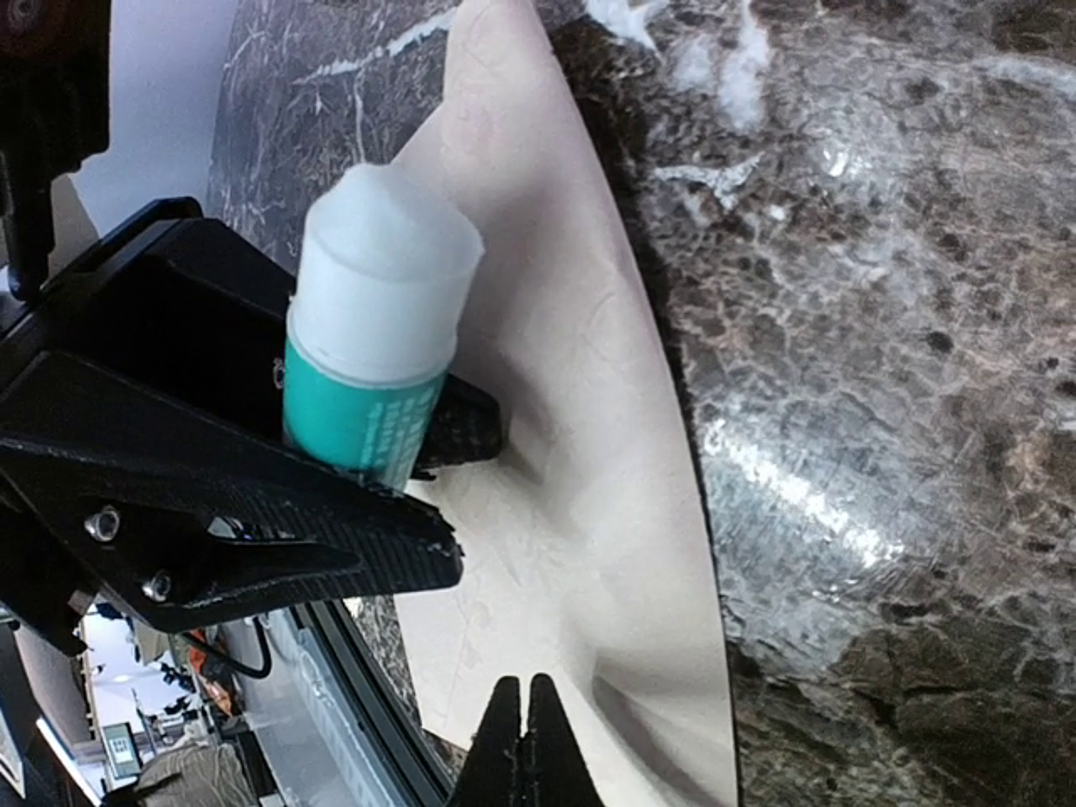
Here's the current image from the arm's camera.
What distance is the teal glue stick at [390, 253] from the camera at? 0.058m.
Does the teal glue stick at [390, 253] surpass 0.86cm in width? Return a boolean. True
